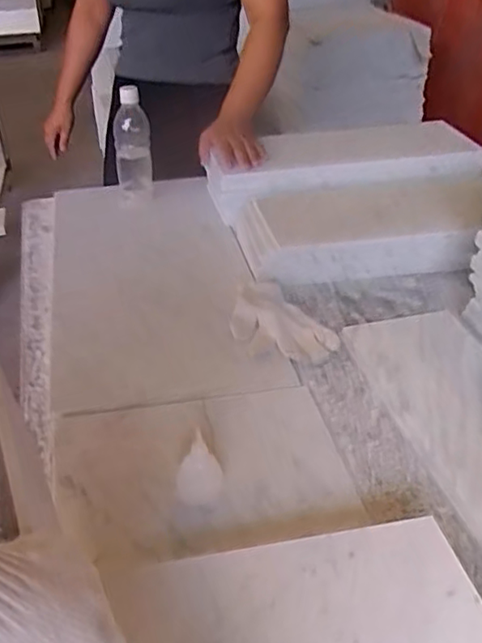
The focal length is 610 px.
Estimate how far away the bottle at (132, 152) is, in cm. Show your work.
Edges: (128, 84), (136, 204)
Physical size ≈ 21.2 cm
Apparent size = sqrt((136 - 128)^2 + (204 - 84)^2) = 120 px
Distance from the camera = focal length * physical size / apparent size = 610 * 21.2 / 120 = 107.8 cm
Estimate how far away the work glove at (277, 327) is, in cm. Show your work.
Edges: (239, 287), (327, 358)
Physical size ≈ 15.2 cm
Apparent size = sqrt((327 - 239)^2 + (358 - 287)^2) = 113 px
Distance from the camera = focal length * physical size / apparent size = 610 * 15.2 / 113 = 82.1 cm
